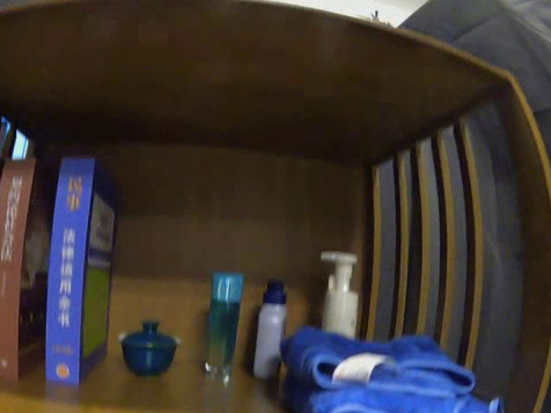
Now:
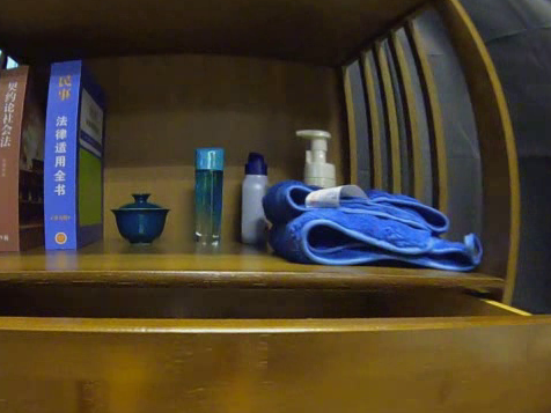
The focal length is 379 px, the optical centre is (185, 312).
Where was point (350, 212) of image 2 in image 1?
[378, 389]
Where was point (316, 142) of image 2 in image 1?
[341, 269]
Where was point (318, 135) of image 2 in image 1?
[344, 260]
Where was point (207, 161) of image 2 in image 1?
[224, 289]
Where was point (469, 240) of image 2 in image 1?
[493, 404]
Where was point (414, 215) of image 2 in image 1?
[444, 380]
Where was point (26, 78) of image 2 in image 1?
[32, 174]
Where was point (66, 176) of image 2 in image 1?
[71, 302]
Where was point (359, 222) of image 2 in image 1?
[387, 402]
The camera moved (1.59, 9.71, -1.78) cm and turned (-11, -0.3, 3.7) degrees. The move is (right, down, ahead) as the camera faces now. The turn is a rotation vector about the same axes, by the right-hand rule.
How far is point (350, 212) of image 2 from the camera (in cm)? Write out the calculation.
In image 1: (378, 389)
Lens distortion: too large to triangulate
Depth by eye ~ 27.0 cm
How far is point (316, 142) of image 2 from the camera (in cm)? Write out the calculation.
In image 1: (341, 269)
Lens distortion: too large to triangulate
Depth by eye ~ 43.6 cm
